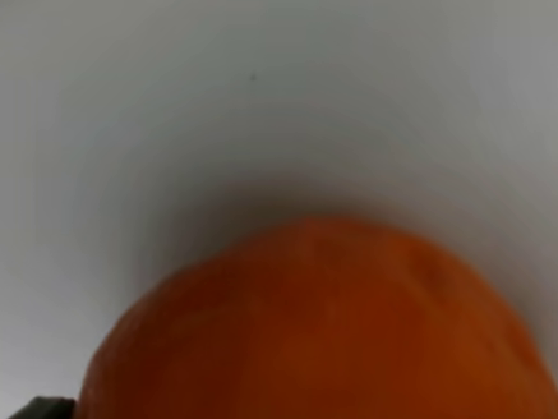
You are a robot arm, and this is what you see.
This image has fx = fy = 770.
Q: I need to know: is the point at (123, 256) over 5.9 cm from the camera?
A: Yep
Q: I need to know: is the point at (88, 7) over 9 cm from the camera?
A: Yep
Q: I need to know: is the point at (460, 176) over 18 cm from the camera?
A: Nope
